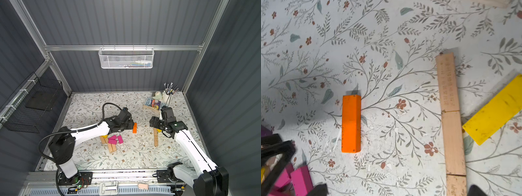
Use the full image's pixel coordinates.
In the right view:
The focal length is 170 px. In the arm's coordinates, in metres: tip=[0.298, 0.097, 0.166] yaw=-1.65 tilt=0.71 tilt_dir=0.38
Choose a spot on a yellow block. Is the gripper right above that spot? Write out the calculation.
Yellow block: pixel (502, 107)
Going straight down, the gripper lands at: (439, 154)
Error right in the image ~ 0.079 m
Error up in the image ~ 0.058 m
Image right, in the arm's axes = (cos(yaw), sin(yaw)) = (cos(-1.65), sin(-1.65)) = (-0.079, -0.997)
Image up, in the arm's axes = (-sin(yaw), cos(yaw)) = (0.997, -0.079)
Move = error right * image right + error up * image up = 0.079 * (-0.079, -0.997) + 0.058 * (0.997, -0.079) = (0.052, -0.083) m
New position = tip + move = (0.298, 0.097) + (0.052, -0.083) = (0.350, 0.014) m
Length of the move = sqrt(0.052**2 + (-0.083)**2) = 0.098 m
Lined up (within 0.02 m)? 0.098 >= 0.02, so no
